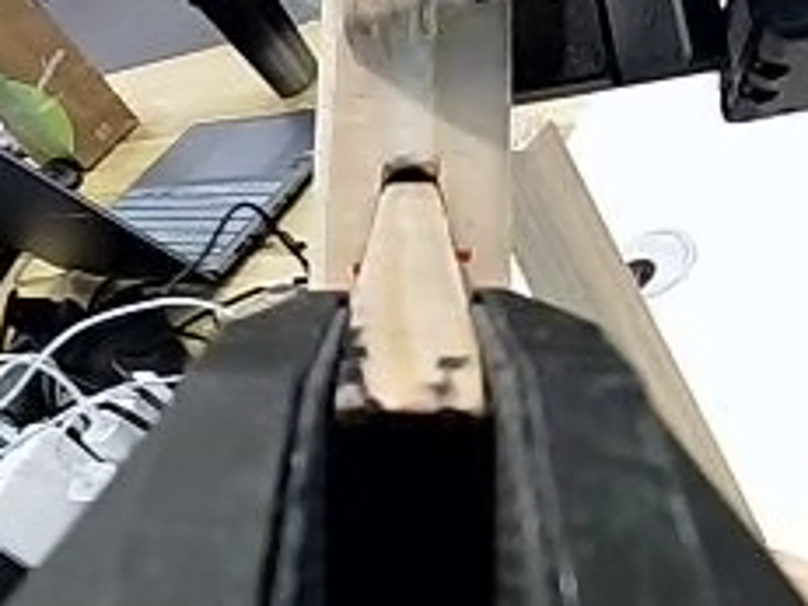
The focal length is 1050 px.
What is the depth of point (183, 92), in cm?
142.9
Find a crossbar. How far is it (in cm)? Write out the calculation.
Pixel: (414, 303)
Edge pixels: (352, 307), (469, 290)
Span in pixels = √((469 − 352)² + (307 − 290)²) = 118 px
Physical span ≈ 1.1 cm
Distance from the camera = focal length × physical span ÷ span in pixels = 1050 × 1.1 ÷ 118 = 9.8 cm
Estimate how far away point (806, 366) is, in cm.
52.0
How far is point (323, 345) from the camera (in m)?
0.09
